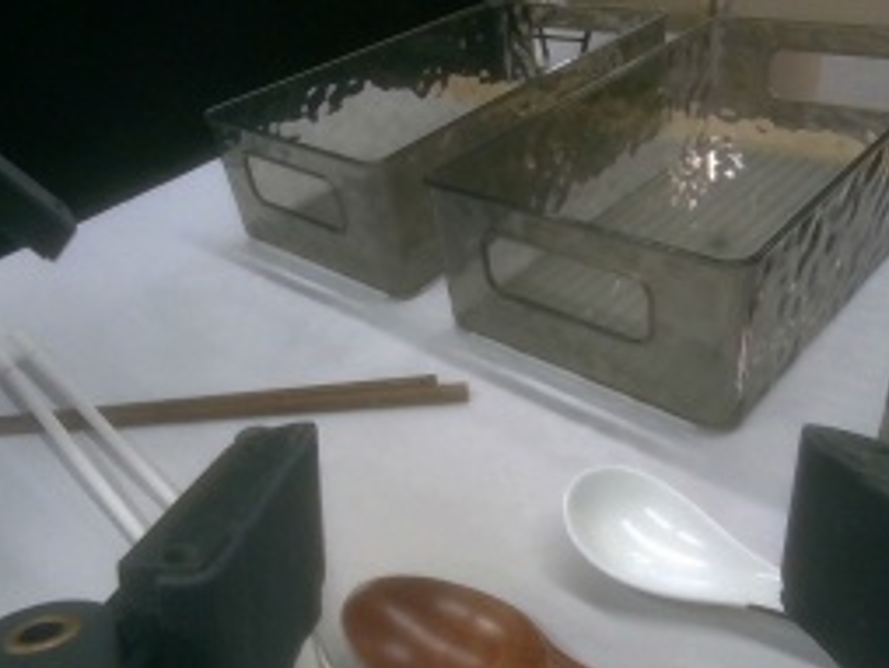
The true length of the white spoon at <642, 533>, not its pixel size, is 2.7 inches.
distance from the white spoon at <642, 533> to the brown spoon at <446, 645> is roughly 3.0 inches
